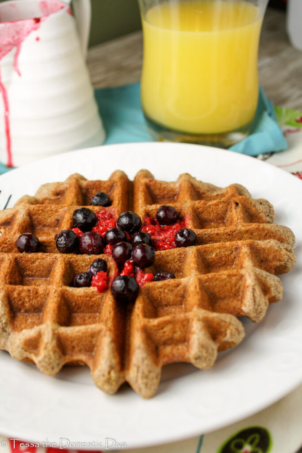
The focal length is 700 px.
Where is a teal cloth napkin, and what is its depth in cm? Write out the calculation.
Pixel: (136, 129)
Endpoints: (99, 110), (283, 135)
Span in pixels = sqrt((283 - 99)**2 + (135 - 110)**2) = 186 px
Real span ~ 14.0 cm
Distance from the camera = focal length * real span / span in pixels = 700 * 14.0 / 186 = 52.7 cm
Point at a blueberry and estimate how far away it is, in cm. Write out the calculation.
Pixel: (125, 288)
Endpoints: (112, 281), (136, 296)
Span in pixels = sqrt((136 - 112)**2 + (296 - 281)**2) = 28 px
Real span ~ 1.3 cm
Distance from the camera = focal length * real span / span in pixels = 700 * 1.3 / 28 = 32.5 cm
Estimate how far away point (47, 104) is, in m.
0.461
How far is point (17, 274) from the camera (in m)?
0.349
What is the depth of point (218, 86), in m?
0.452
